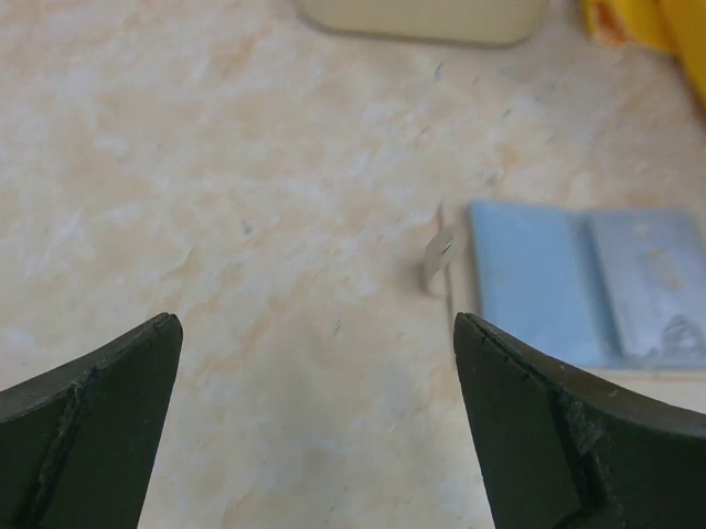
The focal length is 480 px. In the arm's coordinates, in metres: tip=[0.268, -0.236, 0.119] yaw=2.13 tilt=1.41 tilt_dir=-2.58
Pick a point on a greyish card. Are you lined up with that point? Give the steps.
Greyish card: at (667, 292)
Going straight down, the gripper lands at: (316, 408)
Gap right in the image ≈ 0.188 m
Gap up in the image ≈ 0.058 m
Image right, in the arm's axes = (cos(yaw), sin(yaw)) = (cos(2.13), sin(2.13)) = (-0.531, 0.848)
Image up, in the arm's axes = (-sin(yaw), cos(yaw)) = (-0.848, -0.531)
Move = gap right · image right + gap up · image up = 0.188 · (-0.531, 0.848) + 0.058 · (-0.848, -0.531) = (-0.149, 0.129) m
Target = tip + move = (0.268, -0.236) + (-0.149, 0.129) = (0.119, -0.107) m
Distance to move = √((-0.149)² + 0.129²) = 0.197 m
Lined up (within 0.02 m)? 0.197 ≥ 0.02, so no
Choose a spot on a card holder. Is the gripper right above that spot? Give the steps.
Card holder: at (601, 287)
Going straight down, the gripper lands at: (316, 408)
Gap right in the image ≈ 0.155 m
Gap up in the image ≈ 0.062 m
Image right, in the arm's axes = (cos(yaw), sin(yaw)) = (cos(2.13), sin(2.13)) = (-0.531, 0.848)
Image up, in the arm's axes = (-sin(yaw), cos(yaw)) = (-0.848, -0.531)
Move = gap right · image right + gap up · image up = 0.155 · (-0.531, 0.848) + 0.062 · (-0.848, -0.531) = (-0.135, 0.099) m
Target = tip + move = (0.268, -0.236) + (-0.135, 0.099) = (0.133, -0.137) m
Distance to move = √((-0.135)² + 0.099²) = 0.167 m
Lined up (within 0.02 m)? 0.167 ≥ 0.02, so no
